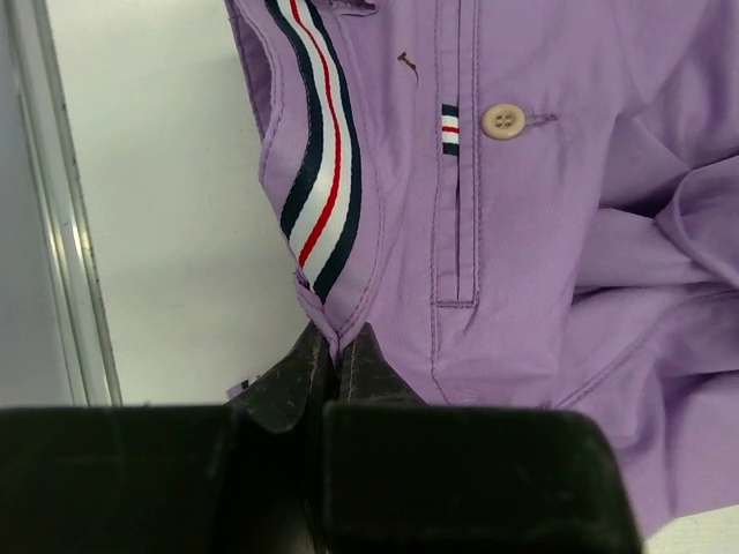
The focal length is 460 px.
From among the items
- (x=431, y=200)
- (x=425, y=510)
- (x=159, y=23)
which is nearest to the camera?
(x=425, y=510)

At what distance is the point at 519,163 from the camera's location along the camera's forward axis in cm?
18.5

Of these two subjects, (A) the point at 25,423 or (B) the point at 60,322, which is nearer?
(A) the point at 25,423

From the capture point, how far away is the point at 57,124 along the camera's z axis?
0.800 ft

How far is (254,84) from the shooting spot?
0.484ft

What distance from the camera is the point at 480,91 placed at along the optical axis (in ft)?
0.645

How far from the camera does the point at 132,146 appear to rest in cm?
24.1

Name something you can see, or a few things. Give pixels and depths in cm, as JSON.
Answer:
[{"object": "button", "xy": [505, 121], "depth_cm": 18.7}]

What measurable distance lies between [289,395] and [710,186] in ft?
0.650

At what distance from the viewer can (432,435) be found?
33 mm

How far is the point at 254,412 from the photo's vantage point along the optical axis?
0.075 meters

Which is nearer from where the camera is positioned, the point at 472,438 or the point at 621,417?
the point at 472,438

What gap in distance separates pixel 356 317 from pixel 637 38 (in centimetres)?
18.6

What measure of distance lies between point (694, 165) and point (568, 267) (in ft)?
0.243

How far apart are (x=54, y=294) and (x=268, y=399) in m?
0.242

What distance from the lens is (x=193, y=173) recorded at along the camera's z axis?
0.791 ft

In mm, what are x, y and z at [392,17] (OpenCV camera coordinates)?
(14, -119, 203)

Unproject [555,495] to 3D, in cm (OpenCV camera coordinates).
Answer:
(1.3, 1.4, 3.0)
